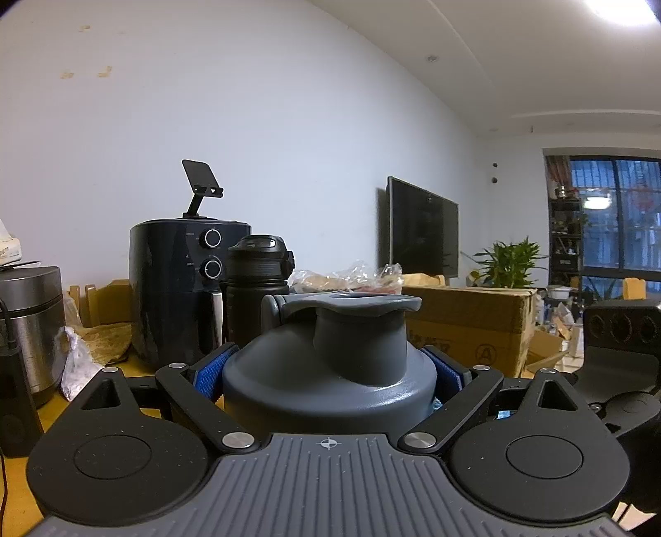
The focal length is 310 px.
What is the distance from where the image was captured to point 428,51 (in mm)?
1572

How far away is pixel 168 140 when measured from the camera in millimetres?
832

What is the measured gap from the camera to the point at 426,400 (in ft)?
0.31

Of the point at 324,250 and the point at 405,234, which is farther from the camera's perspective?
the point at 405,234

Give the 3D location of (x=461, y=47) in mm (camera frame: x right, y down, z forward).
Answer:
(887, -1532, 1463)

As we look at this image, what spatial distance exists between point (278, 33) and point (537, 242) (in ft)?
9.64

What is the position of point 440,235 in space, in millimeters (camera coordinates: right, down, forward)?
(758, -292, 1971)

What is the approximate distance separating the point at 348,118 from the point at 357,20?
2.330 ft

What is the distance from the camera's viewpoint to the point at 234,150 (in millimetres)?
1010

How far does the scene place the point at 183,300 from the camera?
0.50 meters

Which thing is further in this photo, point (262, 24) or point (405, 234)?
point (405, 234)

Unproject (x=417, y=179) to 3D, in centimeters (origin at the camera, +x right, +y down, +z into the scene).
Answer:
(58.9, -65.3, 189.2)

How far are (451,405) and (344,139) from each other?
150.2cm

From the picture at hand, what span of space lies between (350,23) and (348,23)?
12mm

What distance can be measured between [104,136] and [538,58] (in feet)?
8.27

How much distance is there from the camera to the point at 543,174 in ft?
8.19

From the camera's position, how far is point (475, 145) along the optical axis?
2.76 meters

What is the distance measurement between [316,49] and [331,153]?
58.1 centimetres

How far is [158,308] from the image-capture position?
1.611 ft

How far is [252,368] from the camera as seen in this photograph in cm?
9.7

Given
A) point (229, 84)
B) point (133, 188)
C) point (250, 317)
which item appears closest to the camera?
point (250, 317)

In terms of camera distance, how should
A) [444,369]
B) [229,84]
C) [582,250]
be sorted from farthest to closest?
[582,250] → [229,84] → [444,369]

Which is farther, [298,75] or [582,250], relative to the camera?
[582,250]
